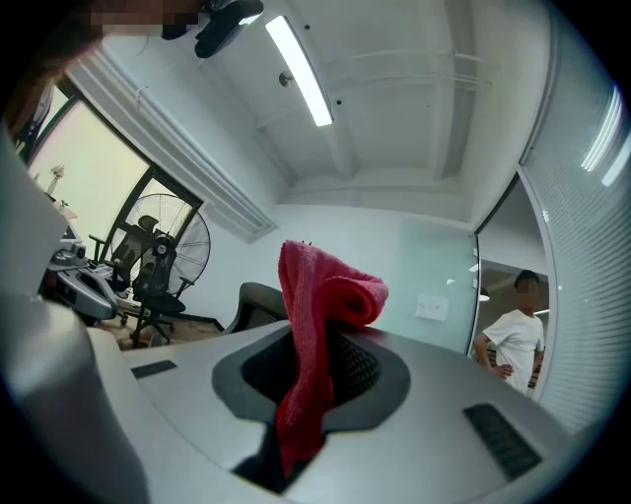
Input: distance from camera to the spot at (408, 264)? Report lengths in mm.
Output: 1400 mm
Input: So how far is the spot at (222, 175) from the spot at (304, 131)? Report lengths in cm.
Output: 144.7 cm
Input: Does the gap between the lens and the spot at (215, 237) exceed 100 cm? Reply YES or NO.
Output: YES
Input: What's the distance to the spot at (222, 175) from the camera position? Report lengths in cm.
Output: 159.9 cm
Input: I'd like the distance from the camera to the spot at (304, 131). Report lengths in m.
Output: 2.018 m
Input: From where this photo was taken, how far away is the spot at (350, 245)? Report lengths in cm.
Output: 180.3 cm
